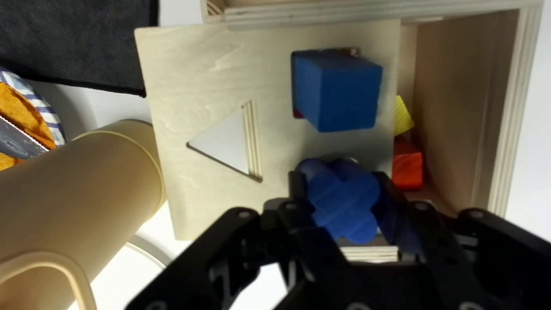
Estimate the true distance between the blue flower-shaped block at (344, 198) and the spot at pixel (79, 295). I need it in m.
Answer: About 0.127 m.
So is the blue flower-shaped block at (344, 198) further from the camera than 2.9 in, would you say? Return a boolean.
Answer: true
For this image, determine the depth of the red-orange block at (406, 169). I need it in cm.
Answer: Roughly 23.6 cm from the viewpoint.
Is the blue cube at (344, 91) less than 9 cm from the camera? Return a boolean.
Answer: false
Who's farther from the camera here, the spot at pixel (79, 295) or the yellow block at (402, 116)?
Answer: The yellow block at (402, 116) is the farther one.
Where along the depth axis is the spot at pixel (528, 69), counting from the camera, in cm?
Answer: 14.5 cm or so.
